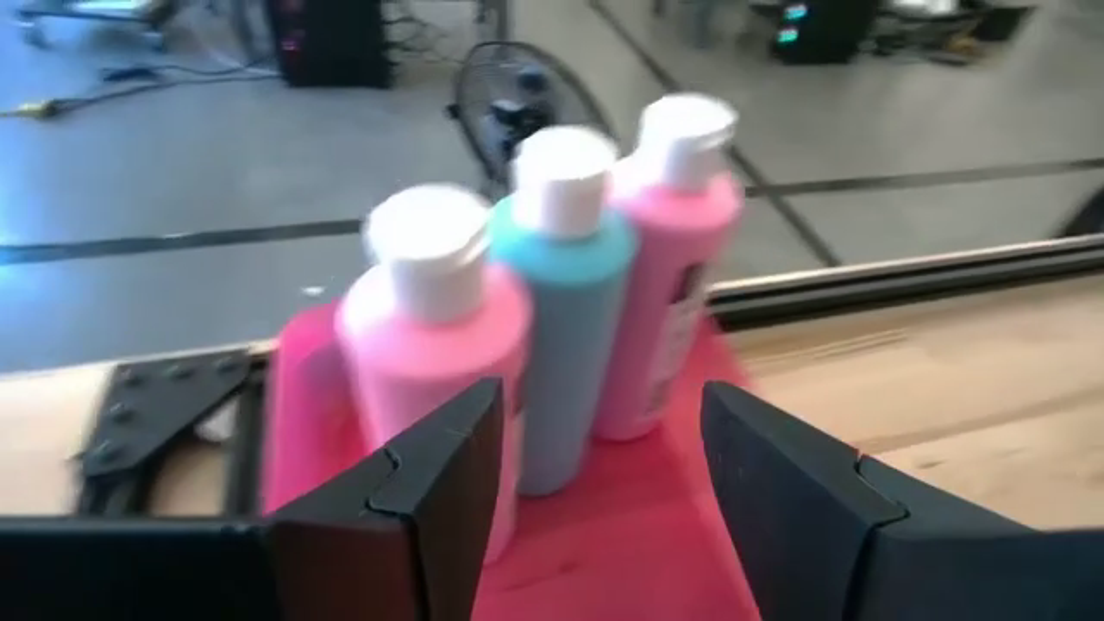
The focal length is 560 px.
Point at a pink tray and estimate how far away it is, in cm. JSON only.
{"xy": [618, 554], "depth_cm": 24.1}
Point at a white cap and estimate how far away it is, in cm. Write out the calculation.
Location: (564, 161)
Endpoints: (546, 233), (574, 126)
Size in the image = √((574 - 546)² + (233 - 126)²) = 111 px
Physical size ≈ 3.3 cm
Distance = focal length × physical size / size in the image = 560 × 3.3 / 111 = 16.6 cm
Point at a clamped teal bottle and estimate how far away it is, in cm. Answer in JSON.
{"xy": [561, 238], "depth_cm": 16.6}
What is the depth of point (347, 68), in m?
2.434
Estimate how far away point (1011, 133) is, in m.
2.711
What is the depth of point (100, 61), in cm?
241.2
